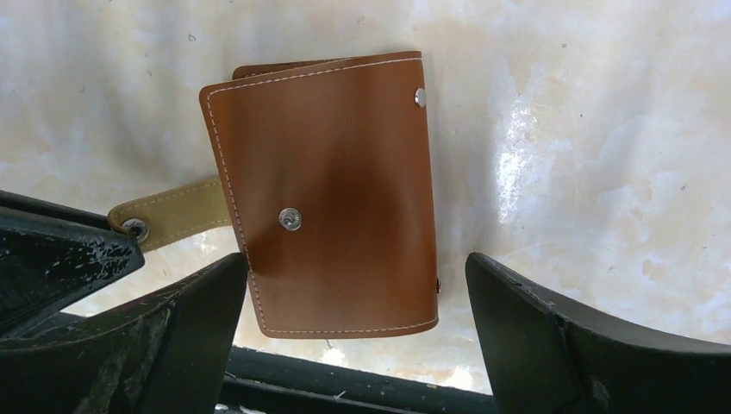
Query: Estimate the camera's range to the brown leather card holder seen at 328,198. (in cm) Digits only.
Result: 13.4
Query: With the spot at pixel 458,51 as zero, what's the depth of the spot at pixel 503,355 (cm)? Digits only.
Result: -2.4
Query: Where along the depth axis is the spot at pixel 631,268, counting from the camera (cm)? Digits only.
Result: 14.8
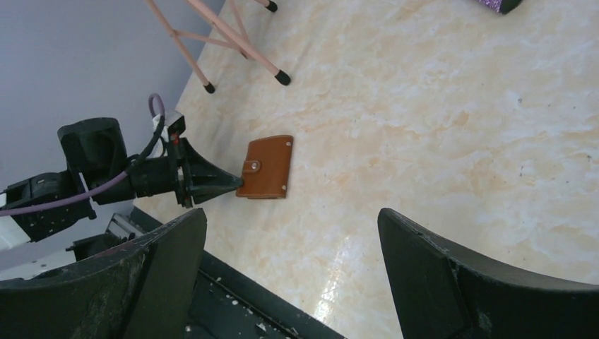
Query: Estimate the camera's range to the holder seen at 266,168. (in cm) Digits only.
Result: 48.1
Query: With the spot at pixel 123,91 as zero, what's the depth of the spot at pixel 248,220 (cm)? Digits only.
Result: -23.8
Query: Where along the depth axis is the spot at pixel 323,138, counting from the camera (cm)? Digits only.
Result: 46.1
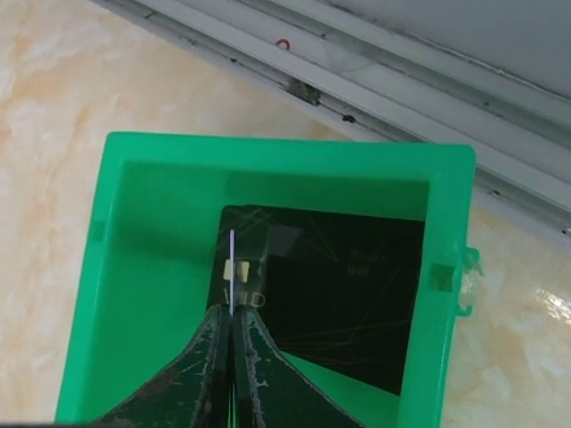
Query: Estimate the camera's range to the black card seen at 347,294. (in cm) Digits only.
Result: 21.8
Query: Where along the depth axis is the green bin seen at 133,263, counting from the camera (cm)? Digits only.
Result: 19.6
